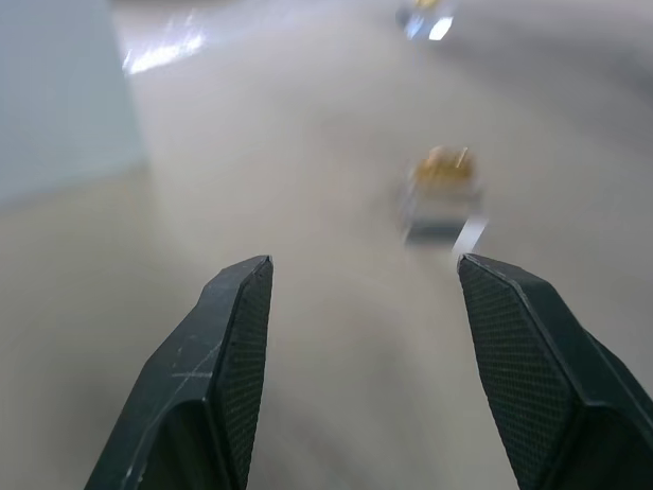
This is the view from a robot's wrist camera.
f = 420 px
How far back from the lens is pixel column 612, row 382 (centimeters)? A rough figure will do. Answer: 6 centimeters
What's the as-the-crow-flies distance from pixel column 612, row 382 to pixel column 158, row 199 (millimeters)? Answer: 170 millimeters
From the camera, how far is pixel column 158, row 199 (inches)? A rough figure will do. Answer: 7 inches
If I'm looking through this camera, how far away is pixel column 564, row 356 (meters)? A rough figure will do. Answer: 0.06 meters
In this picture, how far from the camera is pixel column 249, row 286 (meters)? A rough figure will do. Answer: 0.08 meters
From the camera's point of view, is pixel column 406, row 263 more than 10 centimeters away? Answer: yes
